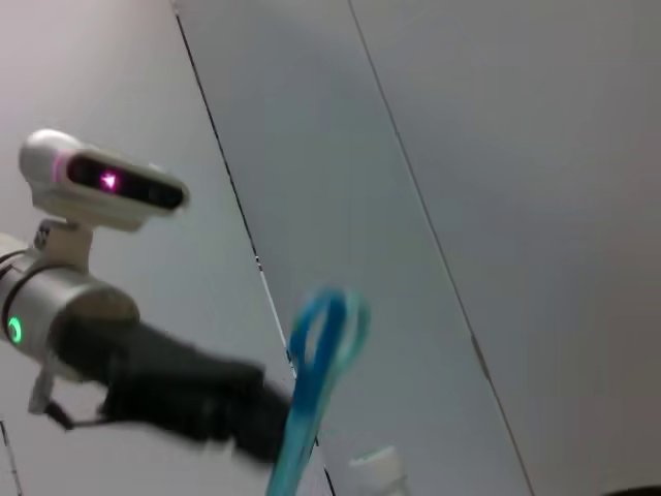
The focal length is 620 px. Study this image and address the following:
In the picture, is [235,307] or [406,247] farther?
[235,307]

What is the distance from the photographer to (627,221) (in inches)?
20.14

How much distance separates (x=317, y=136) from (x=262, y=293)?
0.986ft

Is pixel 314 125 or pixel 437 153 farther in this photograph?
pixel 314 125

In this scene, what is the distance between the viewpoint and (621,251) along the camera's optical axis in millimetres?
521

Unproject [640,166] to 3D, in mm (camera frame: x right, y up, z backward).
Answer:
(238, 65, -495)

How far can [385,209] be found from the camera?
73.9 centimetres

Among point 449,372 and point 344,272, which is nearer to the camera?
point 449,372

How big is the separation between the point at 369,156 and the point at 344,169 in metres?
0.052

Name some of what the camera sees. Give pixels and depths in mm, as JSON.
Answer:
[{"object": "grey partition panel", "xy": [496, 155], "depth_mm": 599}]

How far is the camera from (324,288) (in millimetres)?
876

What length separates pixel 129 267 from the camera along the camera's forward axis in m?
0.908

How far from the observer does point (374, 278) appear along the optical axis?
0.781m

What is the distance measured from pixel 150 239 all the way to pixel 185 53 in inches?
13.30

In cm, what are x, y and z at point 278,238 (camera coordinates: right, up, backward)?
(-9.0, 1.7, -94.8)

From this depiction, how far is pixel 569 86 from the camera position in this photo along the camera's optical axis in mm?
527

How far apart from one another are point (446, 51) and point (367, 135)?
151 millimetres

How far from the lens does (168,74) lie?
3.377ft
